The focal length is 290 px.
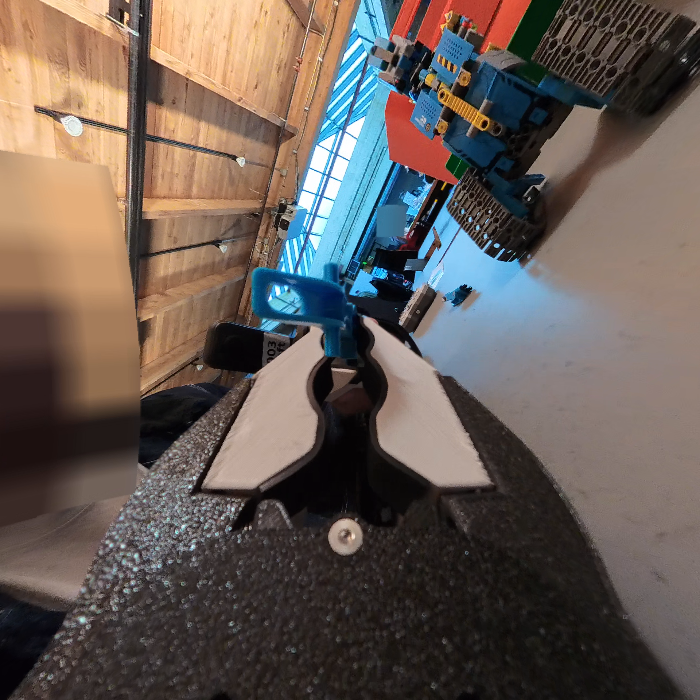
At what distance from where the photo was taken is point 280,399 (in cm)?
8.6

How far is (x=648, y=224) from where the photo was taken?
0.481 ft

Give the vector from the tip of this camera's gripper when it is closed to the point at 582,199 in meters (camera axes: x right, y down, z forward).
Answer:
(0.176, -0.098, 0.068)

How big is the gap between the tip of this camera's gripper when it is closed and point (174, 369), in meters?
5.28

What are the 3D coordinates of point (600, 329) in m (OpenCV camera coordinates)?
(0.121, -0.010, 0.142)

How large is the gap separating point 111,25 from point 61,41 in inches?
14.00

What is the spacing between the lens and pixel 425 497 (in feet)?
0.21

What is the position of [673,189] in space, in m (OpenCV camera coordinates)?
(0.157, -0.078, 0.142)

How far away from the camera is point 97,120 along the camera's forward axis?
93.59 inches

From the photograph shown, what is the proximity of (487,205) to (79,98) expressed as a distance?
133.64 inches

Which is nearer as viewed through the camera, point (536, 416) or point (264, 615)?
point (264, 615)

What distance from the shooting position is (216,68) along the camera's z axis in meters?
3.18

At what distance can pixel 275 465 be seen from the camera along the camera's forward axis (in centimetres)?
6.8

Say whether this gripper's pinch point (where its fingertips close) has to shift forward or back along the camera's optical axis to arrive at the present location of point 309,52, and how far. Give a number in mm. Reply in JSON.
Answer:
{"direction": "forward", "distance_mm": 4100}

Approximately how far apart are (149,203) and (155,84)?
3.362 ft

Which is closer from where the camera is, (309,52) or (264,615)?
(264,615)

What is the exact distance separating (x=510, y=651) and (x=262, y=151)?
18.844 ft

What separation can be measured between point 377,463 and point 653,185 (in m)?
0.21

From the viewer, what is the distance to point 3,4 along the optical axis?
1.67 m

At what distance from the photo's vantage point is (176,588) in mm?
45

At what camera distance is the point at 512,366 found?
199 mm

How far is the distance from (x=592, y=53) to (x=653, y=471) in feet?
0.81

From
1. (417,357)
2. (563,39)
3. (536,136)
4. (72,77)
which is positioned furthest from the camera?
(72,77)

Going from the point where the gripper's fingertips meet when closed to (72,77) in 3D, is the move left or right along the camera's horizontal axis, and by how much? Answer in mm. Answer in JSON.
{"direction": "left", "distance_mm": 1996}

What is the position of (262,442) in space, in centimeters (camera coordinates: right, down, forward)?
(-2.2, 2.3, 7.3)

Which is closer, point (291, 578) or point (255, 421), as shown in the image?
point (291, 578)

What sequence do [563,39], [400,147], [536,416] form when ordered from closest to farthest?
1. [536,416]
2. [563,39]
3. [400,147]
